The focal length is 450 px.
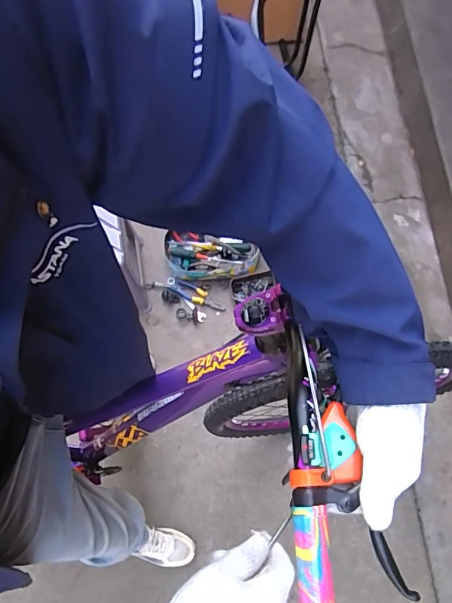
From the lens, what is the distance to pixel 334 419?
41.4 centimetres

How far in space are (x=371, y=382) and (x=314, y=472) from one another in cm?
9.5

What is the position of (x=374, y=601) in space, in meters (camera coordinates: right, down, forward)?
(0.433, 0.871, 1.106)

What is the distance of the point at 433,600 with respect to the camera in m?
1.099

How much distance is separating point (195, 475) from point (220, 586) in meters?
0.990

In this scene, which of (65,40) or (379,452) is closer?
(65,40)

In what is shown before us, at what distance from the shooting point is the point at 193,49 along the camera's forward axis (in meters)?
0.293

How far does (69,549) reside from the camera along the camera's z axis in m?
0.637

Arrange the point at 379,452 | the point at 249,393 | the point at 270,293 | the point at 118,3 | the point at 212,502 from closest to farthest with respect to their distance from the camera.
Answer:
the point at 118,3, the point at 379,452, the point at 270,293, the point at 249,393, the point at 212,502

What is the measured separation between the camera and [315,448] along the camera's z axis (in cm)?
37.7

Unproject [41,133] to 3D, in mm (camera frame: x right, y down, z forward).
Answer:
(-91, -77, 254)

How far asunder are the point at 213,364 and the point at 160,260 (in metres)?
0.988

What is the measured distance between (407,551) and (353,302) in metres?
1.115

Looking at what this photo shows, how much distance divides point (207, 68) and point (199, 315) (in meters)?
1.212

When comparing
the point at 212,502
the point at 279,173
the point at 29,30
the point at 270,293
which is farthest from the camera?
the point at 212,502

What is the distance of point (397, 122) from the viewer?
72.37 inches

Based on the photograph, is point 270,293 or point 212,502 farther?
point 212,502

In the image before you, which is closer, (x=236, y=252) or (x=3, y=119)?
(x=3, y=119)

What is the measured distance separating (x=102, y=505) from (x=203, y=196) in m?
0.607

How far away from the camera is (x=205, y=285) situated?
1522 millimetres

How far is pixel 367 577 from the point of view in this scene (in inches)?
44.99

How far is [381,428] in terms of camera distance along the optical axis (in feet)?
1.250

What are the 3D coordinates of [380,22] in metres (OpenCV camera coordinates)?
(0.612, -1.022, 2.031)
